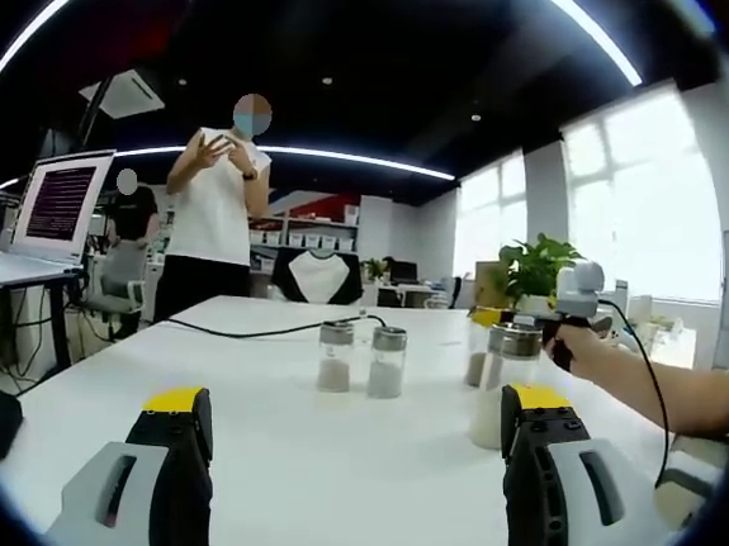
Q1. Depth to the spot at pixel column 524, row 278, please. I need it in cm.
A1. ~84.8 cm

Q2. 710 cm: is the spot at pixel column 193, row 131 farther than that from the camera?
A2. Nope

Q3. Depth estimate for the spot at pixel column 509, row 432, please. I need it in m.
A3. ~0.074 m

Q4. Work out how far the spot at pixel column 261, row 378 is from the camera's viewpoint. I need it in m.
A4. ~0.337 m

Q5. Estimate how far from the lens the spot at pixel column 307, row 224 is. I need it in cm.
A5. ~505.3 cm

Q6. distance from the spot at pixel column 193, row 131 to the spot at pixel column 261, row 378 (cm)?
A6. ~409.9 cm

